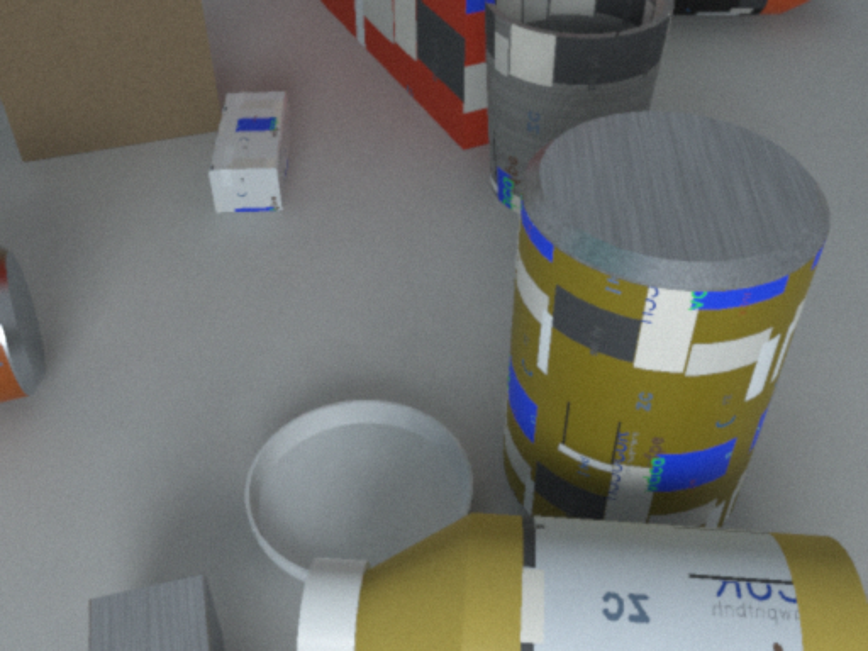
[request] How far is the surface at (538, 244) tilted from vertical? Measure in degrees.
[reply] About 0°.
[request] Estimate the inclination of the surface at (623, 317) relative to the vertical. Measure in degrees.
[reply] About 0°.
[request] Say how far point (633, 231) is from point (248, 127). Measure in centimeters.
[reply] About 25.4 centimeters.
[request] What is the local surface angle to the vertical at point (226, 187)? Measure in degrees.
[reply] About 0°.
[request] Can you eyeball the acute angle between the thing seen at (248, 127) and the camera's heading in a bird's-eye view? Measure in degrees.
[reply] About 3°.
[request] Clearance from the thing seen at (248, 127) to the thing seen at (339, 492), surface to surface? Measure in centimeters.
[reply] About 13.0 centimeters.
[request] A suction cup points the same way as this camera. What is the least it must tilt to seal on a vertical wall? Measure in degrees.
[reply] About 42°.
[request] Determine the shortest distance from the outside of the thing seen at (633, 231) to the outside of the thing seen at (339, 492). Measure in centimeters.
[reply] About 1.1 centimeters.
